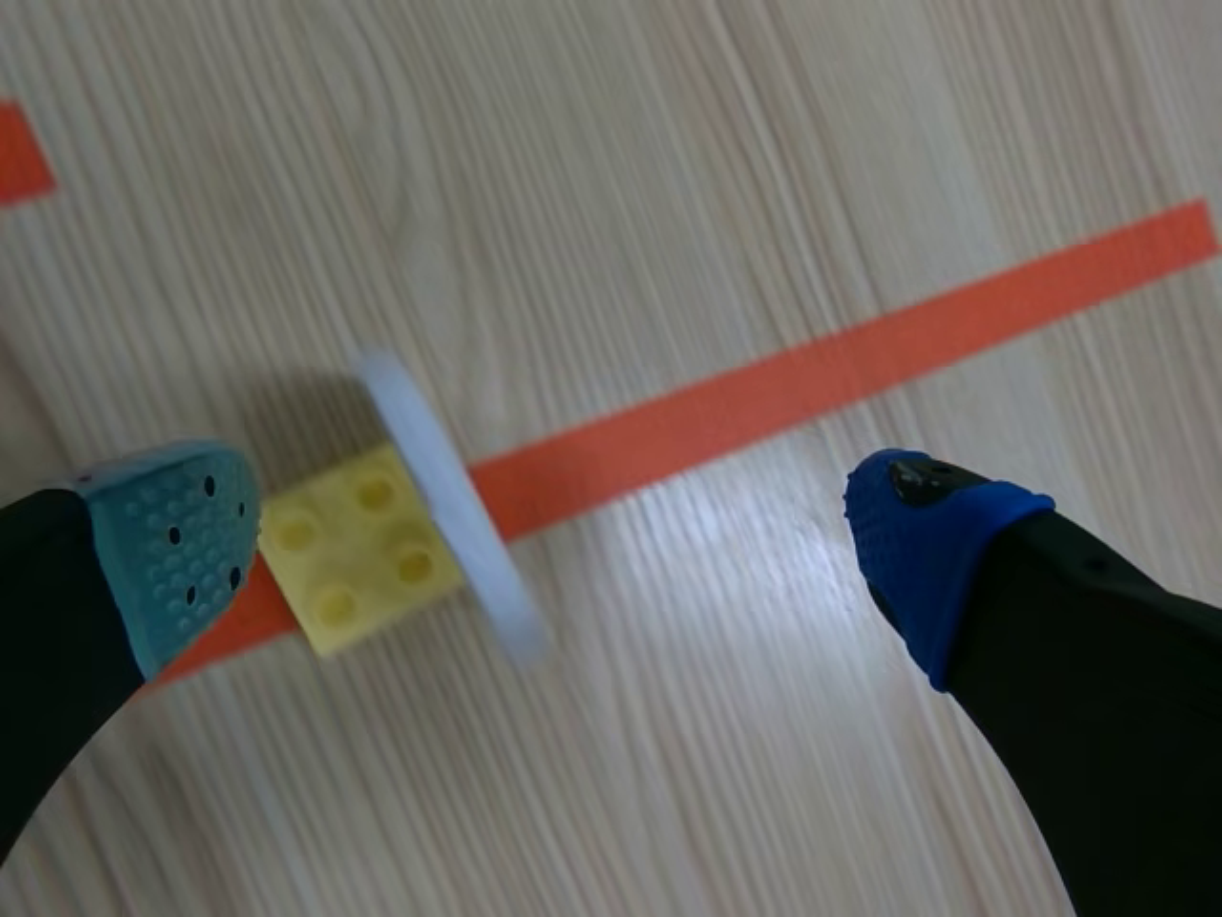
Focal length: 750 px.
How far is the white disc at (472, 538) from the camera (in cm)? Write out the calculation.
Physical size ≈ 8.1 cm
Opposite edges: (375, 353), (534, 656)
Apparent size = √((534 - 375)² + (656 - 353)²) = 342 px
Distance from the camera = focal length · physical size / apparent size = 750 · 8.1 / 342 = 17.8 cm
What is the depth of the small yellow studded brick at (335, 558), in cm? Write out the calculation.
Physical size ≈ 3.4 cm
Opposite edges: (282, 587), (425, 510)
Apparent size = √((425 - 282)² + (587 - 510)²) = 162 px
Distance from the camera = focal length · physical size / apparent size = 750 · 3.4 / 162 = 15.7 cm
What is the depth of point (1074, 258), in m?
0.243
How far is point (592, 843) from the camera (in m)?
0.182
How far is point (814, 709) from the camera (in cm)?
20.3
